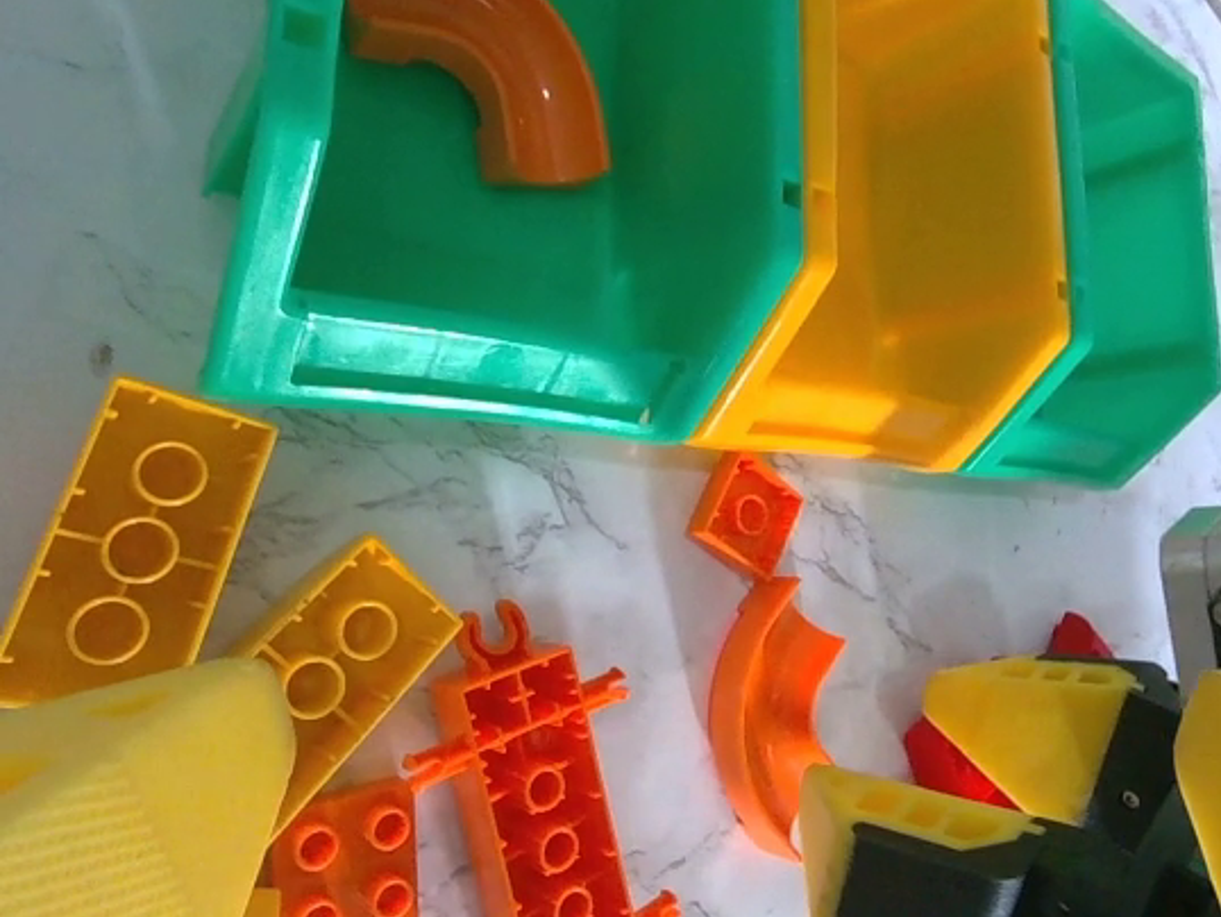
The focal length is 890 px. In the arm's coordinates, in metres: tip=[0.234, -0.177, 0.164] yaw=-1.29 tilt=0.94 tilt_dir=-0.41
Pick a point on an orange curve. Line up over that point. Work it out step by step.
Orange curve: pixel (500, 51)
Where the gripper would land: (336, 633)
Error right in the image ≈ 0.031 m
Error up in the image ≈ 0.152 m
Image right, in the arm's axes = (cos(yaw), sin(yaw)) = (cos(-1.29), sin(-1.29)) = (0.277, -0.961)
Image up, in the arm's axes = (-sin(yaw), cos(yaw)) = (0.961, 0.277)
Move = error right * image right + error up * image up = 0.031 * (0.277, -0.961) + 0.152 * (0.961, 0.277) = (0.155, 0.012) m
Target = tip + move = (0.234, -0.177) + (0.155, 0.012) = (0.389, -0.165) m
Distance to move = sqrt(0.155^2 + 0.012^2) = 0.155 m
Lined up before moving (within 0.02 m)? 0.155 >= 0.02, so no
